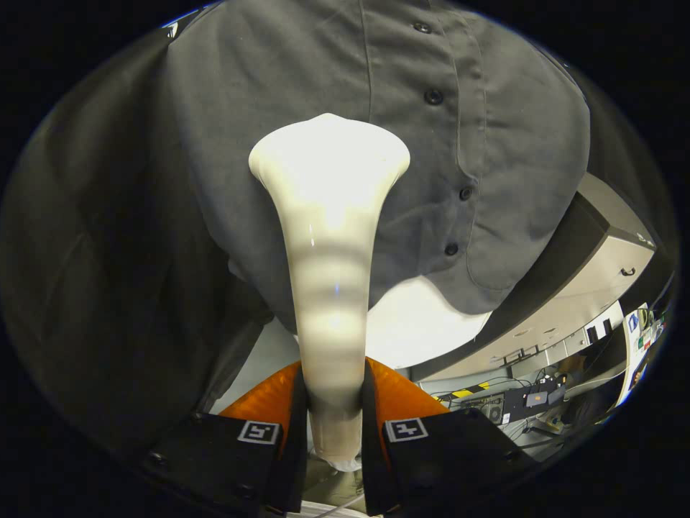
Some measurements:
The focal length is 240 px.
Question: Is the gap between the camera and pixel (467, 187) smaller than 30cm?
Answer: Yes.

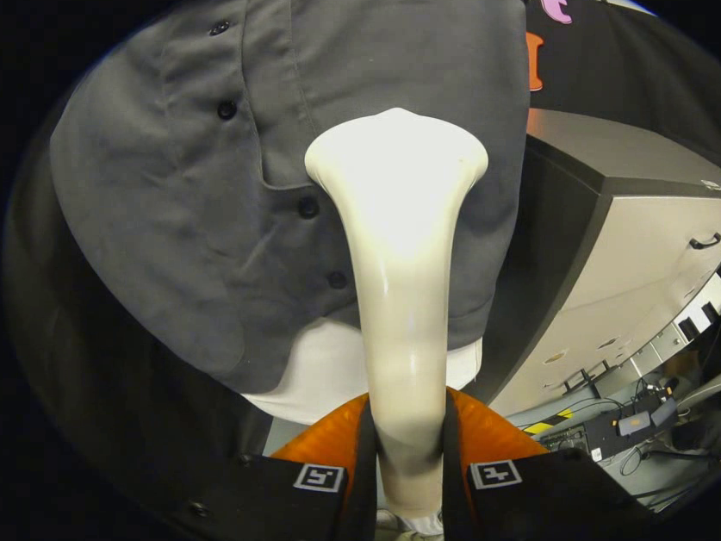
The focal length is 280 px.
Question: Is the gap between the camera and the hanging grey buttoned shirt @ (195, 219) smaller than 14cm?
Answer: No.

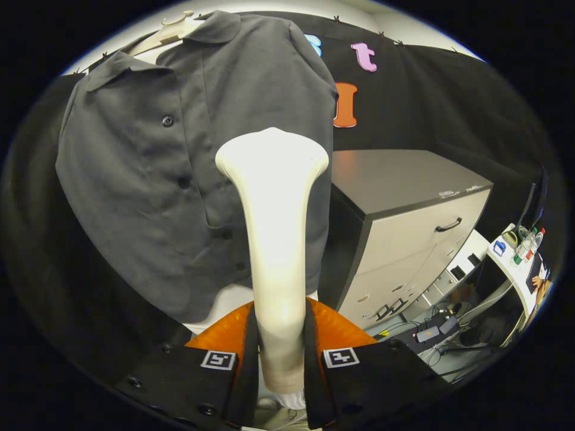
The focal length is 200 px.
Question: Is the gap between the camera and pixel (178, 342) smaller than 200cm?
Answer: Yes.

